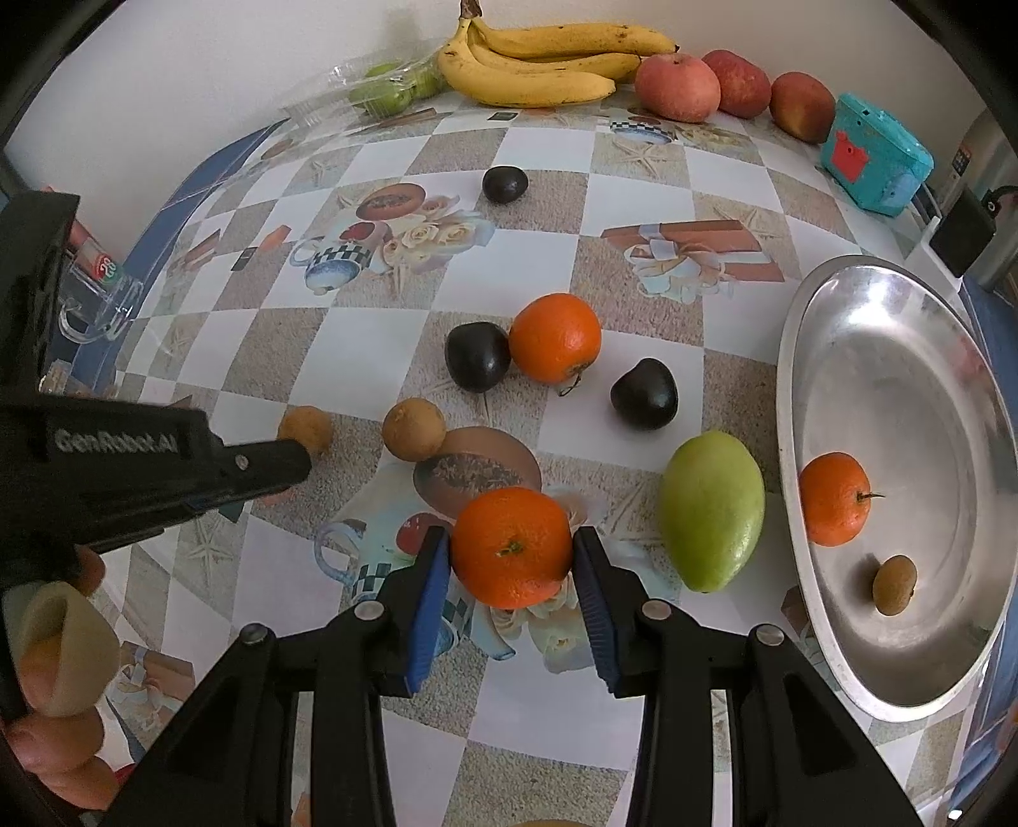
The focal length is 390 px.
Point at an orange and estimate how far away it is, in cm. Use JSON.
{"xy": [510, 549], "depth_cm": 10.9}
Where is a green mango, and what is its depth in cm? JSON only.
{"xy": [712, 486], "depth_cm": 10.8}
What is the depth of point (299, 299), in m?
0.21
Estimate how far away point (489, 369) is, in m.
0.15
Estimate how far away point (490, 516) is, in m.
0.11
